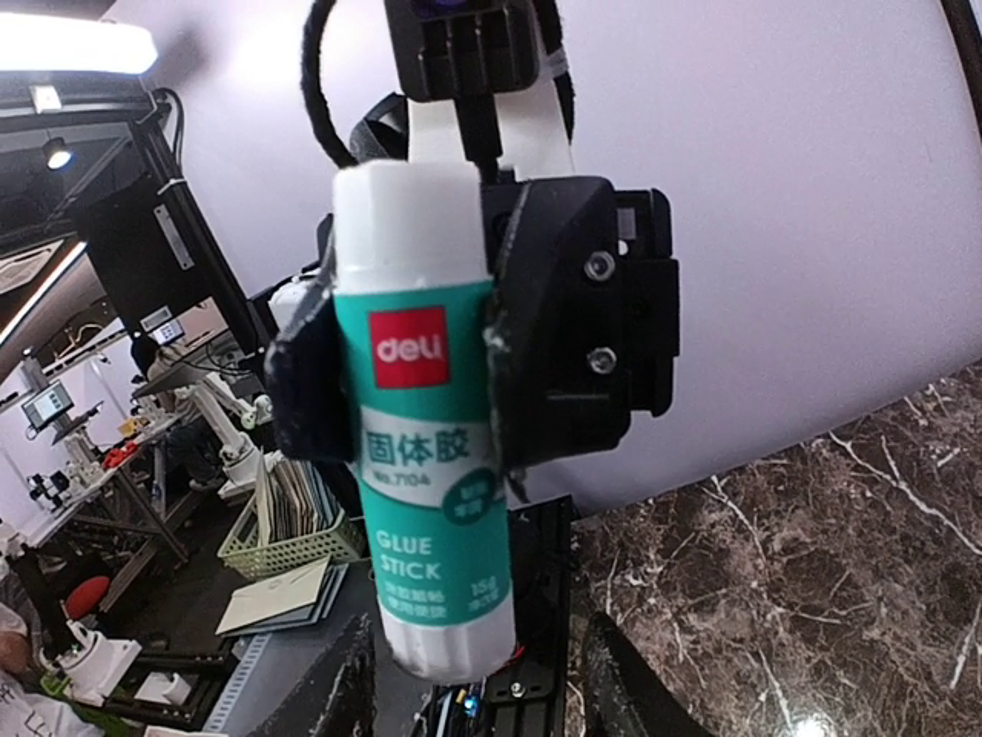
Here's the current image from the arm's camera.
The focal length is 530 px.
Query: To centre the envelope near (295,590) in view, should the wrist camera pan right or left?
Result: Left.
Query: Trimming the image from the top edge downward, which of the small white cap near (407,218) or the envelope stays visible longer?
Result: The envelope.
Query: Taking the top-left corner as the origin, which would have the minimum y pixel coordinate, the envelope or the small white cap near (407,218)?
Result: The small white cap.
